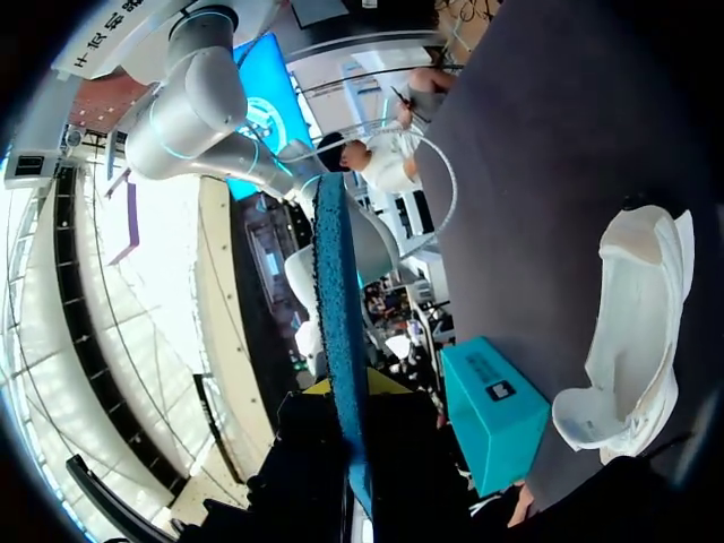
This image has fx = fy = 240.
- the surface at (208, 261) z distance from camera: 482.3 cm
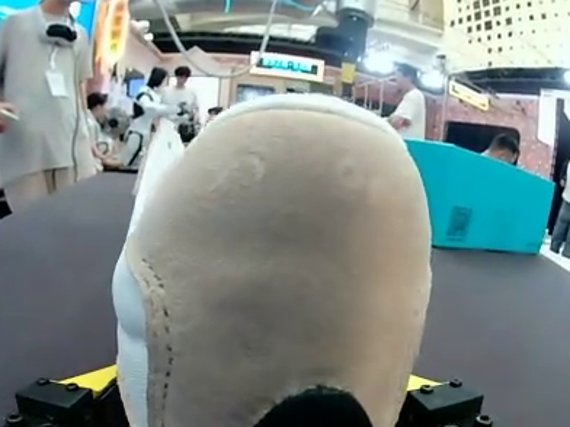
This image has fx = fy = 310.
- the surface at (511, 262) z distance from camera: 36.9 cm
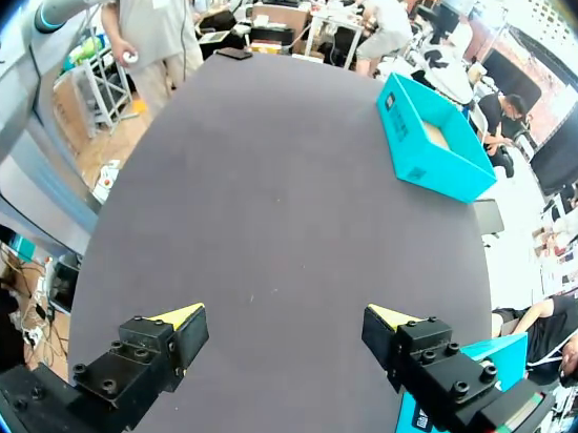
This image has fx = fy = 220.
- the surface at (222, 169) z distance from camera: 42.6 cm
